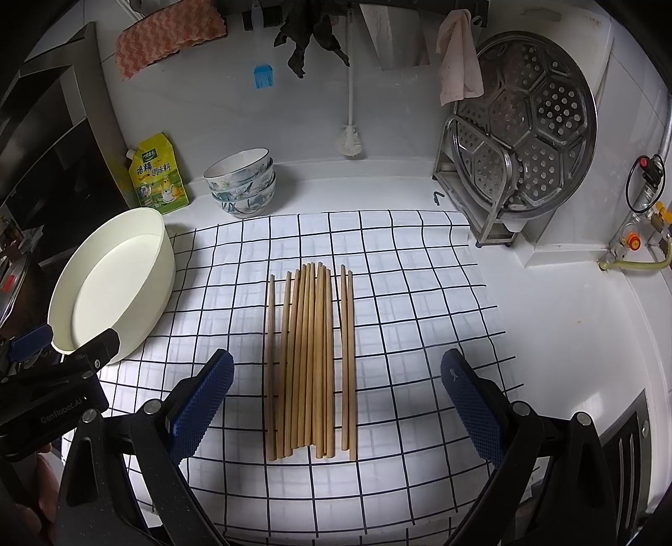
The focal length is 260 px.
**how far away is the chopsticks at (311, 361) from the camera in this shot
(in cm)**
Roughly 27.7 cm from the viewpoint.

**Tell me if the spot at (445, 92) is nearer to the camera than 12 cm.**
no

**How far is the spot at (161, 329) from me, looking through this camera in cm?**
30.0 cm or so.

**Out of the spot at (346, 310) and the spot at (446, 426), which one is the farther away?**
The spot at (346, 310), I'd say.

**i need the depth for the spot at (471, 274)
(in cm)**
Approximately 34.4 cm.

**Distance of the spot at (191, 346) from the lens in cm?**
The camera is 28.8 cm from the spot at (191, 346).

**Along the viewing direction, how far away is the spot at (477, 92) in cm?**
I'd estimate 27.2 cm.

